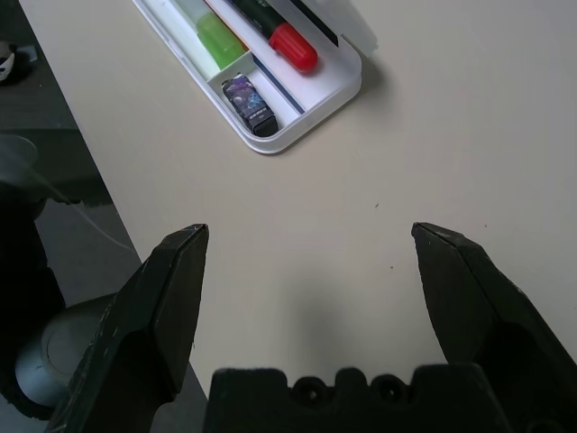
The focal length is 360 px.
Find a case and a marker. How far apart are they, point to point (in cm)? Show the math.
Case: pixel (301, 99), depth ≈ 22.5 cm
Marker: pixel (281, 35), depth ≈ 22.6 cm
Difference in the image plane ≈ 4.3 cm
Depth difference = 22.6 - 22.5 = 0.1 cm
Straight-line distance = sqrt(difference in the image plane^2 + depth difference^2) = sqrt(4.3^2 + 0.1^2) = 4.3 cm
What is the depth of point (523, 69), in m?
0.214
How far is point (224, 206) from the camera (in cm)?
21.6
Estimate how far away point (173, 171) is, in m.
0.226
